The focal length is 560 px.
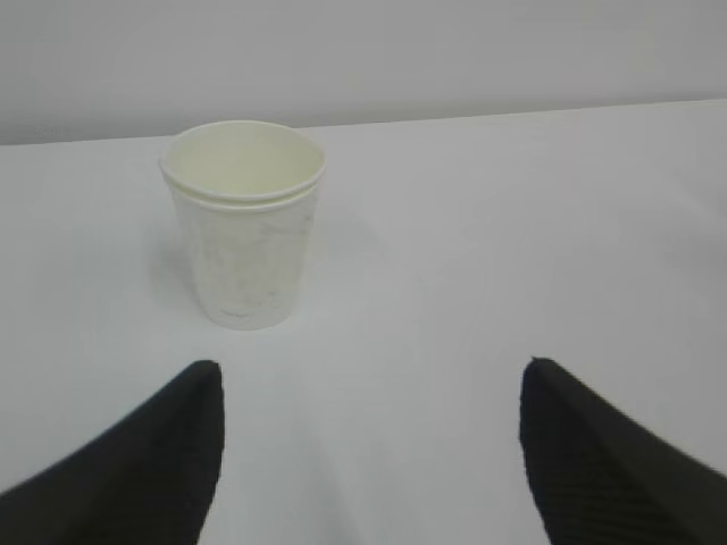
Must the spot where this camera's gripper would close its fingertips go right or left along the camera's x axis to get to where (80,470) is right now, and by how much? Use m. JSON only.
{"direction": "left", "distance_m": 0.041}

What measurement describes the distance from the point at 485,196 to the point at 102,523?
377 mm

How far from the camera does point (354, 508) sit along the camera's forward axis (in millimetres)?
216

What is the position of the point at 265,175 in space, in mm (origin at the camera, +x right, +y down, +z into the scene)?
(-51, -41, 288)

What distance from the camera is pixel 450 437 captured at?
24.6 centimetres

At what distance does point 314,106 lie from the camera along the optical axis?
500 mm

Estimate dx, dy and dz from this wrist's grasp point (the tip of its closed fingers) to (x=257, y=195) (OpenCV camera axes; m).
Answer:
(-0.045, -0.055, 0.106)

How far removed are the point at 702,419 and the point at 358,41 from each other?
36.9cm

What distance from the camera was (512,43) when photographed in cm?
52.7

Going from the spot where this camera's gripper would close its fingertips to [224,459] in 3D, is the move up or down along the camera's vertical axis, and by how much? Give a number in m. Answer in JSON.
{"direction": "down", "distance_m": 0.051}

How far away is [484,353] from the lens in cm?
28.9

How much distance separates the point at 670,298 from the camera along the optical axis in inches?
13.50

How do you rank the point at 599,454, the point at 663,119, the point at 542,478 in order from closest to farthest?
the point at 599,454 → the point at 542,478 → the point at 663,119

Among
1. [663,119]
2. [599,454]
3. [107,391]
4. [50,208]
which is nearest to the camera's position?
[599,454]

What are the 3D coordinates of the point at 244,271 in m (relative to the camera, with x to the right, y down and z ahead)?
(-0.054, 0.008, 0.255)

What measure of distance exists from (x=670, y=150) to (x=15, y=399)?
21.15 inches

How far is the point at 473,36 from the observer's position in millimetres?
507

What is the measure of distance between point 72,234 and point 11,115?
158mm

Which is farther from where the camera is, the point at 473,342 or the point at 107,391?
the point at 473,342

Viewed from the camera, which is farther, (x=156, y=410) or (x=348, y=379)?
(x=348, y=379)

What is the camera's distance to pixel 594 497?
0.09m

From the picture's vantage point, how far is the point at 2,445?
0.724 ft

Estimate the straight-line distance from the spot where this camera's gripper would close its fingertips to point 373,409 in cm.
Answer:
13.9

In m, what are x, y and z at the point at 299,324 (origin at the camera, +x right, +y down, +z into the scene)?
(-0.034, 0.037, 0.292)

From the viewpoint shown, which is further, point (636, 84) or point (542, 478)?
point (636, 84)

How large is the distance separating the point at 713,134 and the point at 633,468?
1.963ft

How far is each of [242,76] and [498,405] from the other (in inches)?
13.20
